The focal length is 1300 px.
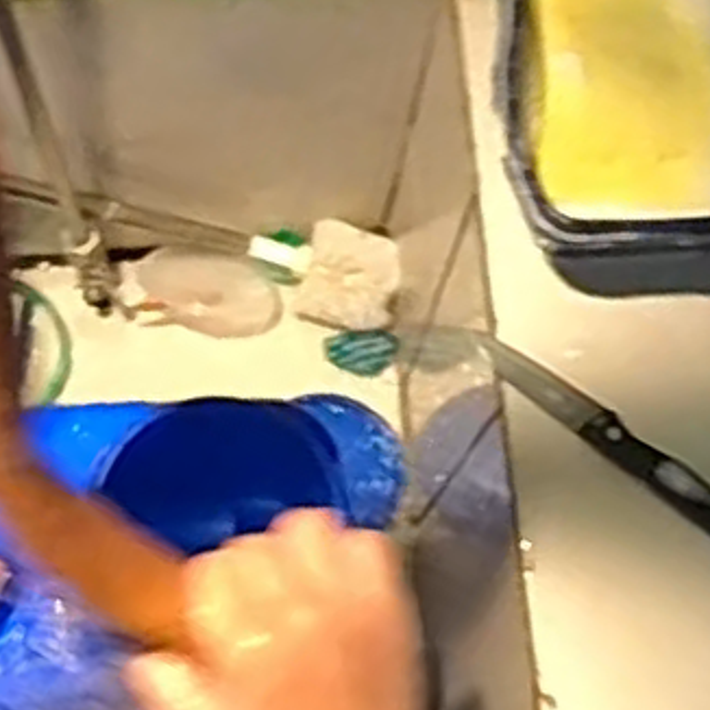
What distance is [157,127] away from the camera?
0.954m

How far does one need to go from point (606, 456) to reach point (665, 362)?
58 mm

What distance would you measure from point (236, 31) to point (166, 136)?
0.091 meters

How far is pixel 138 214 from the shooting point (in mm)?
989

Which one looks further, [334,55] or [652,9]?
[334,55]

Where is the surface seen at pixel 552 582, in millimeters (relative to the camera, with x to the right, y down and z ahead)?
(97, 112, 640)

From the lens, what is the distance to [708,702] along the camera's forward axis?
0.622m

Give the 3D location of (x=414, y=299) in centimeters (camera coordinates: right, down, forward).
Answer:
(4.7, -4.3, 103.6)

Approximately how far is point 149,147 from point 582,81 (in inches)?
15.95

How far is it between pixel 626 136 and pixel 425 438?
43.9 centimetres

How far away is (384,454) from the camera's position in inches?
40.34

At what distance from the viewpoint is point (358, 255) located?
1.000 m

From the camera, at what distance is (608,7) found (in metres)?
0.669

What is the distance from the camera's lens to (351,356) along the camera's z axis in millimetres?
1039

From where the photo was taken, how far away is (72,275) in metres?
1.032

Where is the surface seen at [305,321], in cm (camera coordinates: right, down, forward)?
(-4.0, -2.7, 105.2)

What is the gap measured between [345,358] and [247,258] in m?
0.112

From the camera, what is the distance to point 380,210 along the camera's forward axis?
1.063 m

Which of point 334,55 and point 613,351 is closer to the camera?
point 613,351

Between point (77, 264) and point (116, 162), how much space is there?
0.361 ft
